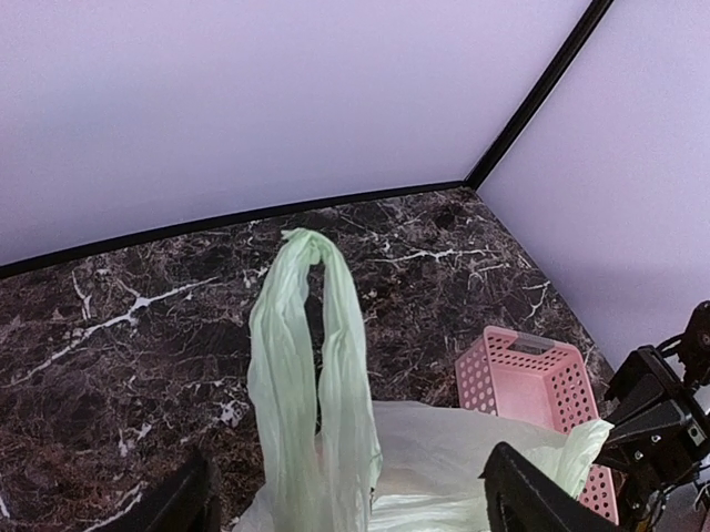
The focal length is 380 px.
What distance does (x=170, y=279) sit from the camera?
0.427 metres

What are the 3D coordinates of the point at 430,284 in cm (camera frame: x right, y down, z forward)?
(13.7, 2.7, 59.9)

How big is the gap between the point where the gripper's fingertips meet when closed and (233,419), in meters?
0.308

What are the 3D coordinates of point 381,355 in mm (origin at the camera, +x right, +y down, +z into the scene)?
(45, 113, 479)

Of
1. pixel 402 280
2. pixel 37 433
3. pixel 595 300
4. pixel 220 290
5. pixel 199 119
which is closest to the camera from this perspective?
pixel 37 433

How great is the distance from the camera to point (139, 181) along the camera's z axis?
40.7 cm

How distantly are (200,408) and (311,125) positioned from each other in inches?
15.21

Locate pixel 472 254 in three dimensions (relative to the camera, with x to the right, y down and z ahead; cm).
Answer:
(24.0, -2.5, 69.7)

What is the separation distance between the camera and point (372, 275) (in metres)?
0.560

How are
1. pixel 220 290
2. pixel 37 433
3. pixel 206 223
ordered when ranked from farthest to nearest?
pixel 206 223 → pixel 220 290 → pixel 37 433

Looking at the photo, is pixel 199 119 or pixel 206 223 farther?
pixel 206 223

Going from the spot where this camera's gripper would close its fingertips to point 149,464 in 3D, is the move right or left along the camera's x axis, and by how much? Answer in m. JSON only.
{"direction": "left", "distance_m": 0.189}

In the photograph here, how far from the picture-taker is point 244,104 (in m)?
0.414

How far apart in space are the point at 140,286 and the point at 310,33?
1.160ft

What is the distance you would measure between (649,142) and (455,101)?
424mm

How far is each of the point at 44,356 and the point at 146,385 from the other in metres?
0.121

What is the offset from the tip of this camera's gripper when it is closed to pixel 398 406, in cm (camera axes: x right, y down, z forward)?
(6.1, 11.1, 33.7)

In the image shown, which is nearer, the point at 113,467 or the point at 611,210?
the point at 113,467

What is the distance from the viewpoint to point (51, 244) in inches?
15.02

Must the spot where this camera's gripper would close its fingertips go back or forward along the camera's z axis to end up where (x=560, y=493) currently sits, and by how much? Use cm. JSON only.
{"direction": "back", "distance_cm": 3.1}

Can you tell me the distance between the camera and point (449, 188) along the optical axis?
2.785 ft

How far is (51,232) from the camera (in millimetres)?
369

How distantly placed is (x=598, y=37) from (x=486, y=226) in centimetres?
51.0

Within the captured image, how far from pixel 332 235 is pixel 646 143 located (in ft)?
2.183

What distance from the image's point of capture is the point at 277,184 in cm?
56.3

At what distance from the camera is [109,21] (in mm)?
244

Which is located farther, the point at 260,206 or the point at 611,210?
the point at 611,210
